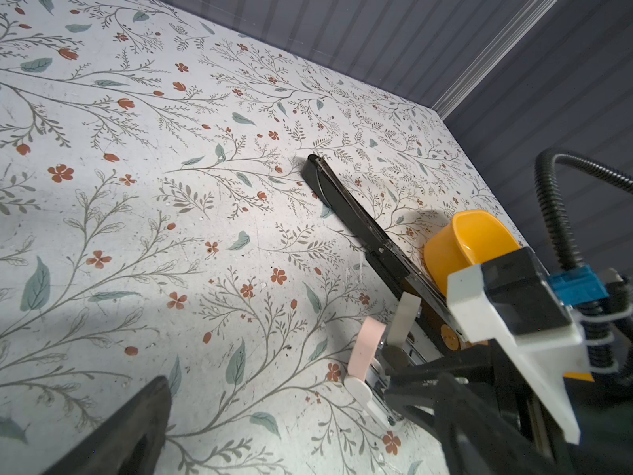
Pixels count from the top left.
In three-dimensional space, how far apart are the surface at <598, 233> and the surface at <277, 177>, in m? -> About 0.705 m.
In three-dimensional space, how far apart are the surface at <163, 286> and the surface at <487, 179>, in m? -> About 0.838 m.
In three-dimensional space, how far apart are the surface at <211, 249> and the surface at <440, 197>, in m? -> About 0.457 m.
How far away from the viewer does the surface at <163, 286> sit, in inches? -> Its depth is about 8.0 in.
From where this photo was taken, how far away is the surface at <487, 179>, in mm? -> Estimated at 767 mm.
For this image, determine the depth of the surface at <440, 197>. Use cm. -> 53.6 cm, roughly.
